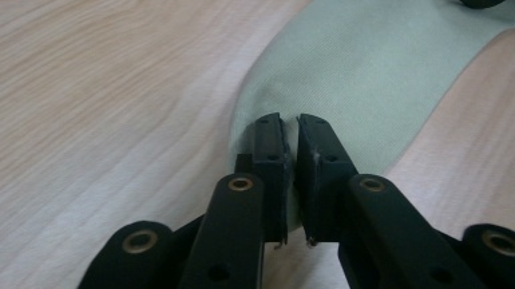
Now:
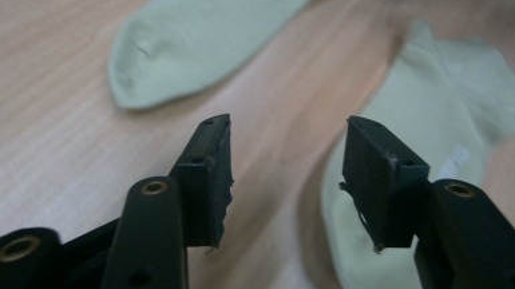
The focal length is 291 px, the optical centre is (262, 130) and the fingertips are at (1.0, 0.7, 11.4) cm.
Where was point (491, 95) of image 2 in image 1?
out of view
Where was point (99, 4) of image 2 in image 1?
[181, 51]
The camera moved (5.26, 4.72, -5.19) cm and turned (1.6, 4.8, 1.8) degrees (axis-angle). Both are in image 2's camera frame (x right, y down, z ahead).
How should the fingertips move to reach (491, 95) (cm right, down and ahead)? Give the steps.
Match in image 1: out of view, so can't triangulate
Estimated depth: about 18.3 cm
Right of the camera: about 14.6 cm
Down from the camera: about -2.2 cm
From the fingertips = (right, down, depth) - fingertips = (14.6, -2.2, 18.3) - (1.0, 0.7, 11.4) = (13.6, -2.9, 6.9) cm
Between the fingers? no
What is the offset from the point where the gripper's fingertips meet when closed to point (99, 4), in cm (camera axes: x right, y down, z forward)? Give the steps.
Match in image 1: (181, 51)
Lens distortion: small
With the camera's turn undone = (181, 51) rotated by (-1.6, -4.8, -1.8) degrees = (152, 61)
Disparity in y = 61 - 4 = 57 px
Pixels from centre = 61 - 130 = -69 px
Depth = (focal length * move down - pixels from centre * move ahead) / disparity = (291 * 4.72 - (-69) * (-5.19)) / 57 = (1373.52 - 358.11) / 57 = 1015.41 / 57 = 17.8 cm
Right of the camera = (x - centre x) * depth / focal length = (99 - 262) * 17.8 / 291 = -10.0 cm
Down from the camera = (y - centre y) * depth / focal length = (4 - 130) * 17.8 / 291 = -7.7 cm
From the fingertips = (right, down, depth) - fingertips = (-10.0, -7.7, 17.8) - (1.0, 0.7, 11.4) = (-11.0, -8.4, 6.4) cm
Between the fingers? no
